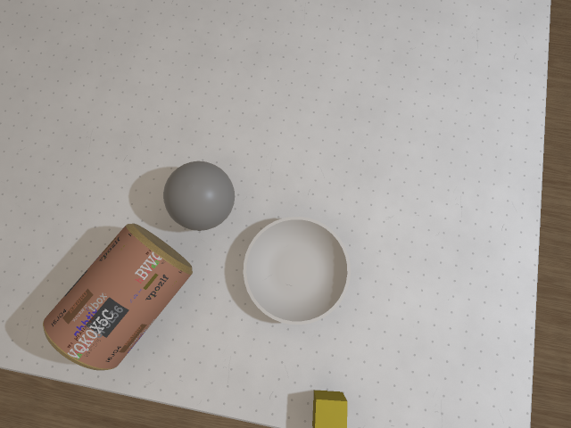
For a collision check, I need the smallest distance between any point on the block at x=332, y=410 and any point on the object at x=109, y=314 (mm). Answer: 154 millimetres
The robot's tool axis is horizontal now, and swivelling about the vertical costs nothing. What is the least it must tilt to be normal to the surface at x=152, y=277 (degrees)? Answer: 55°
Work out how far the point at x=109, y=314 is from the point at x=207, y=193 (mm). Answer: 125 millimetres
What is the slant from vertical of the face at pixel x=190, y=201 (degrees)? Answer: 67°
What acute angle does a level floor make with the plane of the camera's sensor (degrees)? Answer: 12°
